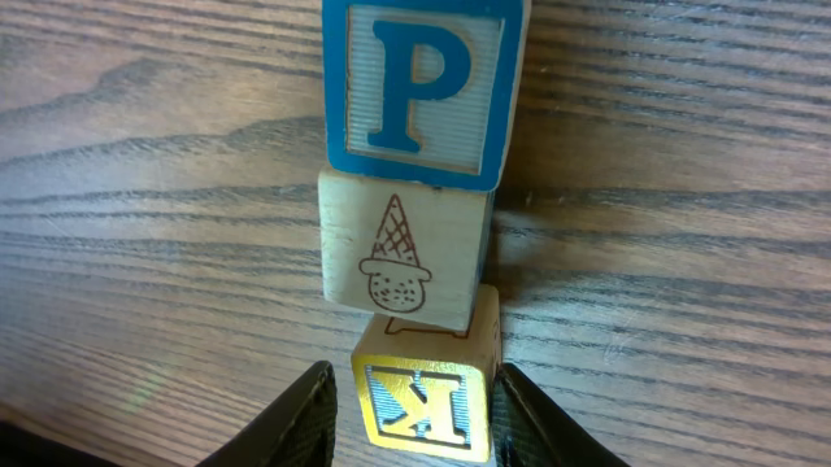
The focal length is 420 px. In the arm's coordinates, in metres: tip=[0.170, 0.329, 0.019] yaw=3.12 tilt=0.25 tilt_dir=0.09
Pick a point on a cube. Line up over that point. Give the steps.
Cube: pixel (405, 228)
Where the gripper would land: (410, 386)
Offset right in the picture ≈ 0.000 m
Offset up in the picture ≈ 0.040 m
Picture right, in the arm's axes = (cos(yaw), sin(yaw)) = (cos(3.12), sin(3.12)) = (-1.000, 0.022)
Picture up, in the arm's axes = (-sin(yaw), cos(yaw)) = (-0.022, -1.000)
Move = offset right × picture right + offset up × picture up = 0.000 × (-1.000, 0.022) + 0.040 × (-0.022, -1.000) = (-0.001, -0.040) m
Goal = tip + move = (0.170, 0.329) + (-0.001, -0.040) = (0.169, 0.289) m
Length of the move = √((-0.001)² + (-0.040)²) = 0.040 m
Lined up already (within 0.02 m)? 0.040 ≥ 0.02, so no
